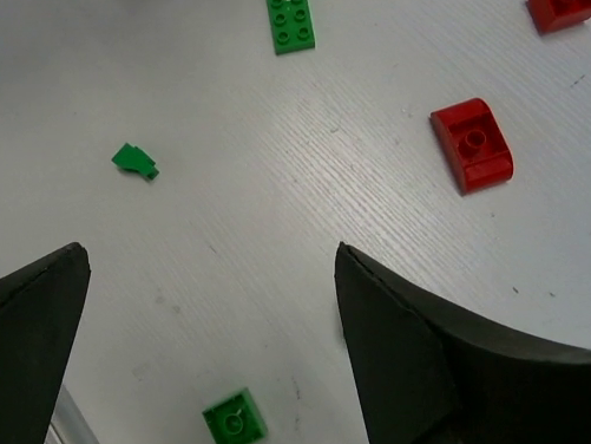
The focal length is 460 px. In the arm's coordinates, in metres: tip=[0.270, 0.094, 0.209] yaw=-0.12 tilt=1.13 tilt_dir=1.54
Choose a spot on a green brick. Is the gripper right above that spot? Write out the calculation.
Green brick: at (291, 25)
Going straight down, the gripper lands at: (269, 288)
Offset right in the picture ≈ 0.021 m
Offset up in the picture ≈ 0.204 m
Picture right, in the arm's axes = (cos(yaw), sin(yaw)) = (cos(-0.12), sin(-0.12)) = (0.993, -0.120)
Picture up, in the arm's axes = (-sin(yaw), cos(yaw)) = (0.120, 0.993)
Move = offset right × picture right + offset up × picture up = 0.021 × (0.993, -0.120) + 0.204 × (0.120, 0.993) = (0.045, 0.200) m
New position = tip + move = (0.270, 0.094) + (0.045, 0.200) = (0.315, 0.294) m
Distance to move = √(0.045² + 0.200²) = 0.205 m
Lined up (within 0.02 m)? 0.205 ≥ 0.02, so no
